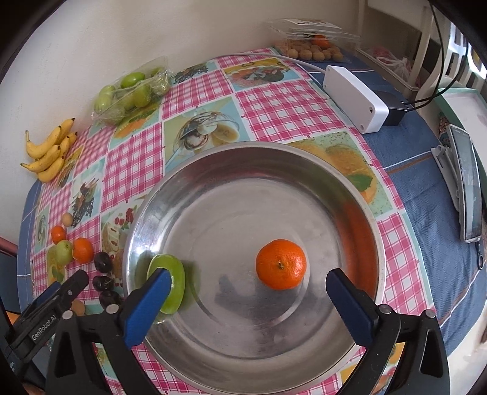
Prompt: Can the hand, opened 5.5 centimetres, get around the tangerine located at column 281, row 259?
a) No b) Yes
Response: b

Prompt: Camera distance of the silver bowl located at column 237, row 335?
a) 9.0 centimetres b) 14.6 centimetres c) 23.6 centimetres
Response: b

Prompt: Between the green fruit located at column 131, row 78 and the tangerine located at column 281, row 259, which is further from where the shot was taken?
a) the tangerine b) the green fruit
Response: b

